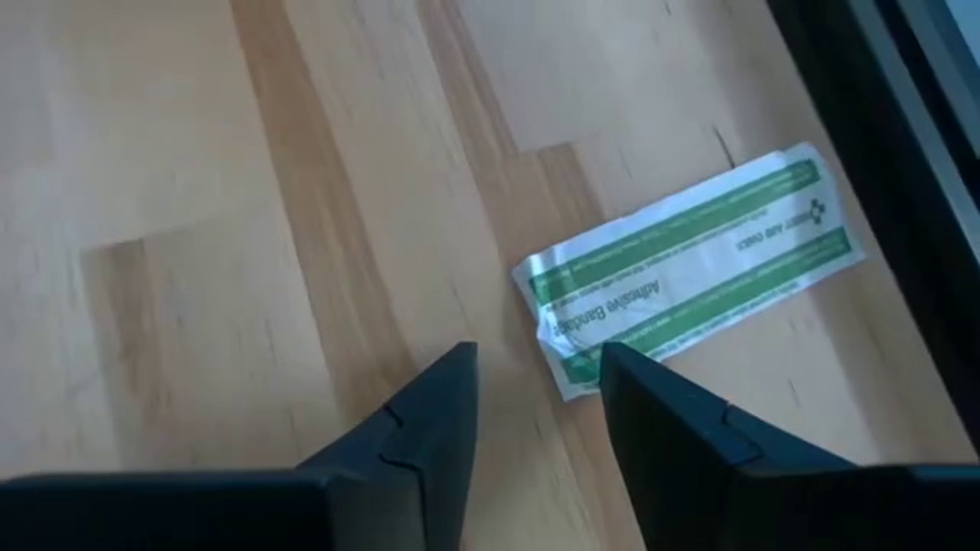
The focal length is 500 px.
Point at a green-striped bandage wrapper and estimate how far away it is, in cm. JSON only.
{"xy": [691, 268], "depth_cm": 11.6}
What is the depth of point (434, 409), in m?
0.073
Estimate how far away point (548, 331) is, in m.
0.110
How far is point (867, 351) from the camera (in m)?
0.120
